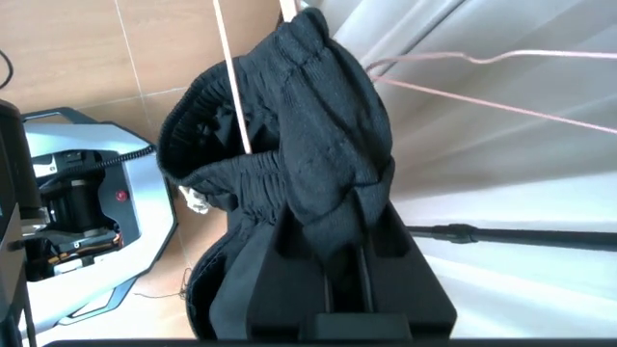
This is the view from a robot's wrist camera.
Quick one: depth of the surface at x=265, y=16? Roughly is fine.
Somewhere near 1.4 metres.

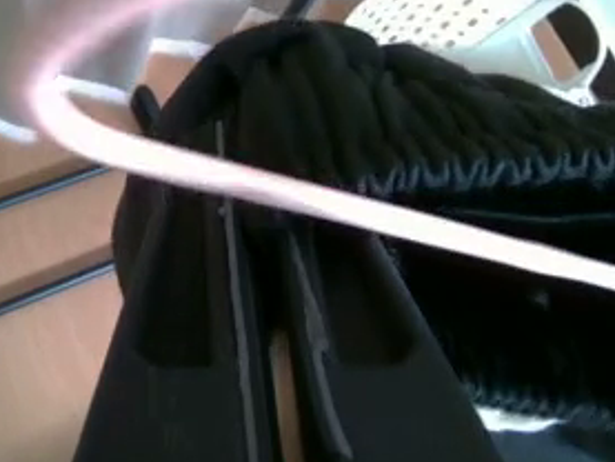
Quick one: depth of the surface at x=442, y=36? Roughly is fine.
Somewhere near 1.3 metres.

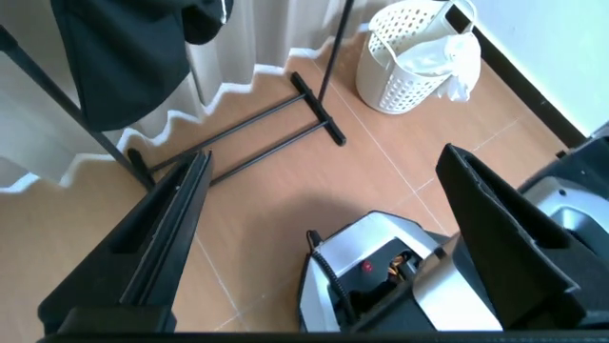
Quick one: depth of the surface at x=340, y=108? Roughly is fine.
Somewhere near 1.5 metres.

